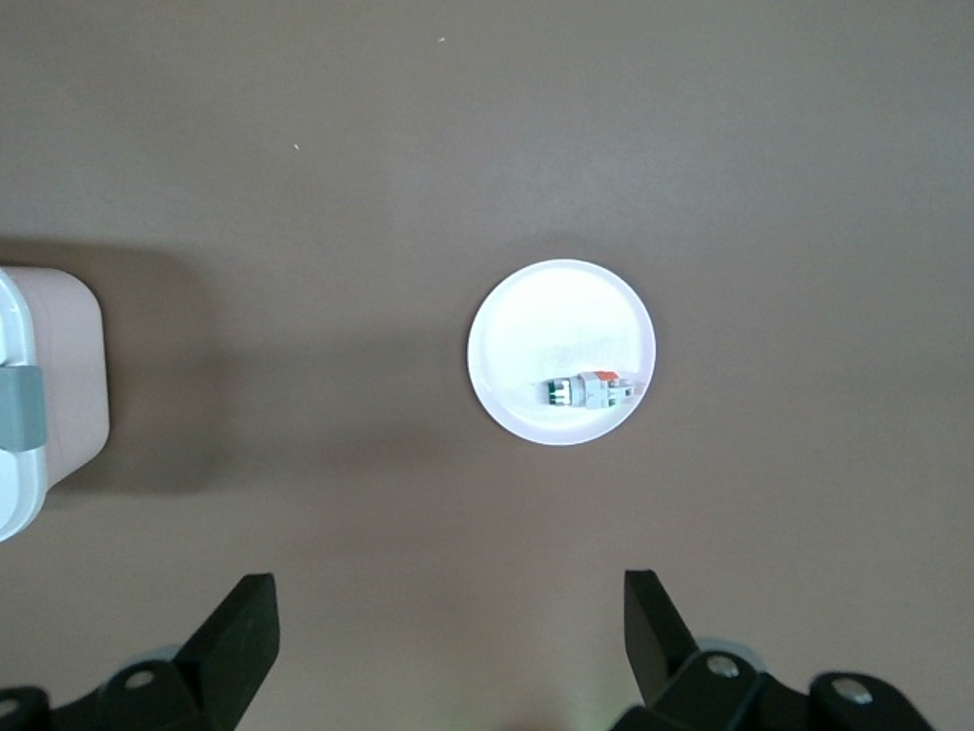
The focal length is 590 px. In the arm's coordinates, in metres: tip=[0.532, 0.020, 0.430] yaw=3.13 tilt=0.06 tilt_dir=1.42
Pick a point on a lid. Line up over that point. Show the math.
Lid: at (22, 387)
Going straight down, the gripper lands at: (479, 351)
Error right in the picture ≈ -0.337 m
Error up in the picture ≈ -0.001 m
Picture right, in the arm's axes = (cos(yaw), sin(yaw)) = (cos(3.13), sin(3.13)) = (-1.000, 0.012)
Picture up, in the arm's axes = (-sin(yaw), cos(yaw)) = (-0.012, -1.000)
Move = error right * picture right + error up * picture up = -0.337 * (-1.000, 0.012) + (-0.001) * (-0.012, -1.000) = (0.337, -0.003) m
Target = tip + move = (0.532, 0.020) + (0.337, -0.003) = (0.869, 0.017) m
Length of the move = sqrt(0.337^2 + (-0.003)^2) = 0.337 m
Lined up before moving (within 0.02 m)? 0.337 >= 0.02, so no
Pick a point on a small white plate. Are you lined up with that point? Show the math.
Small white plate: at (563, 319)
Going straight down, the gripper lands at: (479, 351)
Error right in the picture ≈ 0.085 m
Error up in the picture ≈ 0.030 m
Picture right, in the arm's axes = (cos(yaw), sin(yaw)) = (cos(3.13), sin(3.13)) = (-1.000, 0.012)
Picture up, in the arm's axes = (-sin(yaw), cos(yaw)) = (-0.012, -1.000)
Move = error right * picture right + error up * picture up = 0.085 * (-1.000, 0.012) + 0.030 * (-0.012, -1.000) = (-0.085, -0.029) m
Target = tip + move = (0.532, 0.020) + (-0.085, -0.029) = (0.447, -0.009) m
Length of the move = sqrt((-0.085)^2 + (-0.029)^2) = 0.090 m
Lined up (within 0.02 m)? 0.090 >= 0.02, so no
